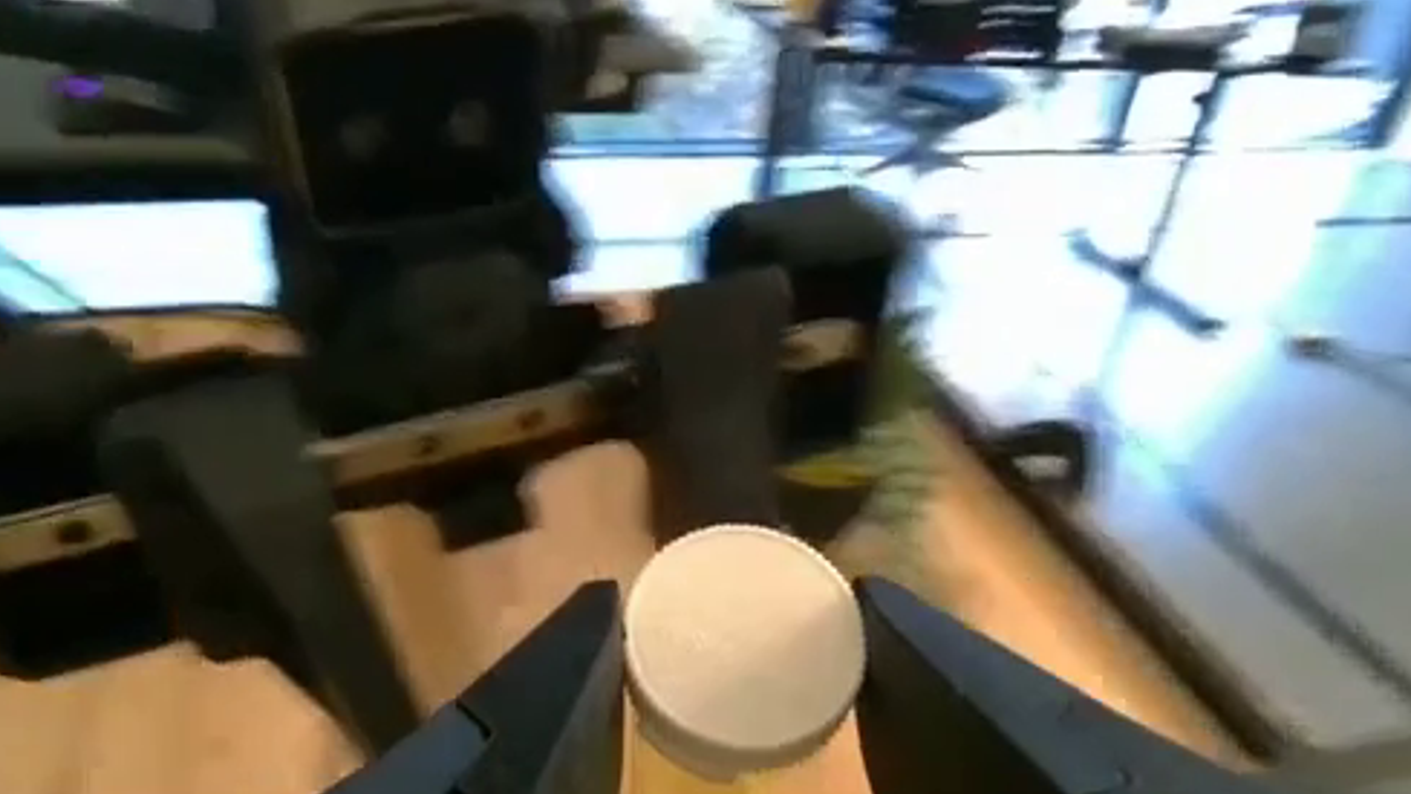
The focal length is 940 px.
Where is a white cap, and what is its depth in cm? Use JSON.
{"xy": [740, 616], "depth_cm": 9.7}
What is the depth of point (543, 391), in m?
0.19
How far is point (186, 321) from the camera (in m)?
0.69
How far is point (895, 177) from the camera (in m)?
3.70
